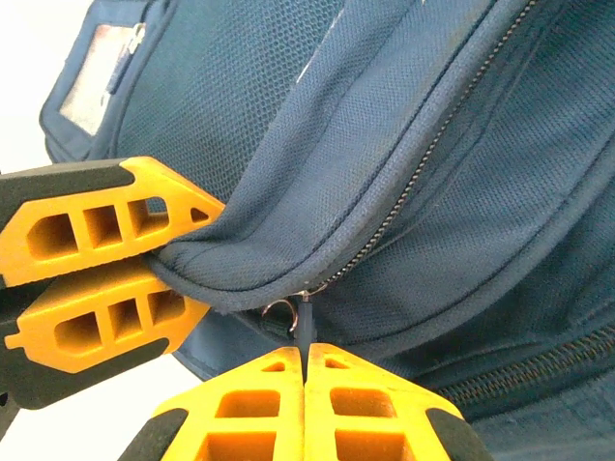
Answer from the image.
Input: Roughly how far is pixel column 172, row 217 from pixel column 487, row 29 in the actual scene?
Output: The distance separating pixel column 172, row 217 and pixel column 487, row 29 is roughly 0.088m.
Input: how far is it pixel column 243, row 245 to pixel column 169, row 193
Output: From pixel column 243, row 245 to pixel column 169, row 193 it is 0.024m.
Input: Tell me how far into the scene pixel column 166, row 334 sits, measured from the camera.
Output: Along the camera's viewing axis, pixel column 166, row 334 is 0.107m out.
